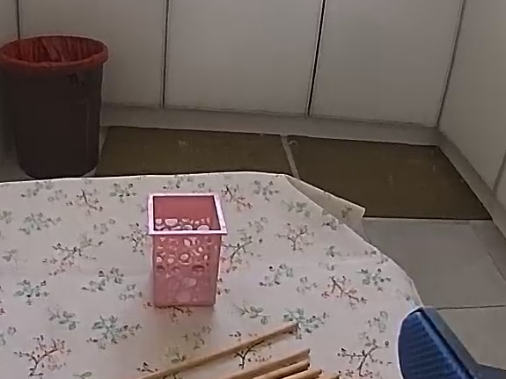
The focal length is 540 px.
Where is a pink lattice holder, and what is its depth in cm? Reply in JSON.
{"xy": [184, 243], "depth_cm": 53.6}
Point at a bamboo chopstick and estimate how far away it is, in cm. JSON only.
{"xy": [292, 326], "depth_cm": 55.1}
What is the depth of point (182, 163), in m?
1.403
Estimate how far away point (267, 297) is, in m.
0.597
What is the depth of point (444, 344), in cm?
9.4
